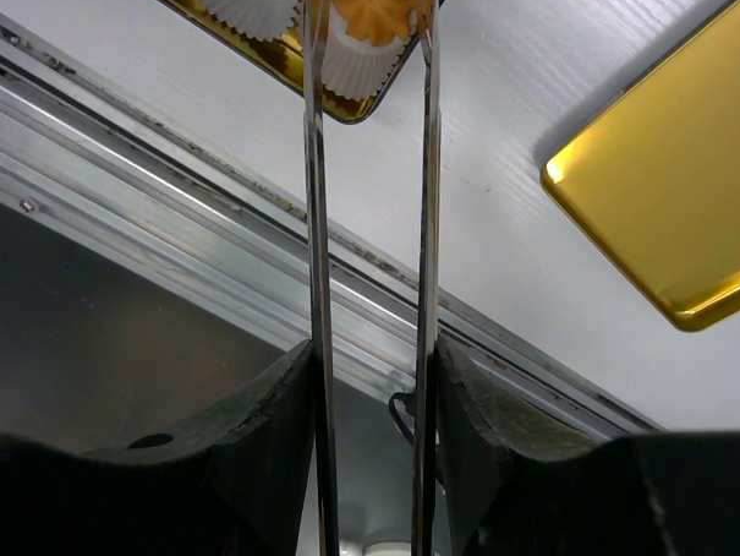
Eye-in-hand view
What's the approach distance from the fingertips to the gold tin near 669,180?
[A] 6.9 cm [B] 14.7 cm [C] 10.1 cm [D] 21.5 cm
[B] 14.7 cm
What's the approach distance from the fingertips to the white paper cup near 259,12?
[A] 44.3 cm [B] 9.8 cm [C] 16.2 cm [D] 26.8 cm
[C] 16.2 cm
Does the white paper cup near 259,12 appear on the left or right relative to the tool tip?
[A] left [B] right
[A] left
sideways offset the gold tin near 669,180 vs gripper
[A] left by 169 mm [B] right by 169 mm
[B] right by 169 mm
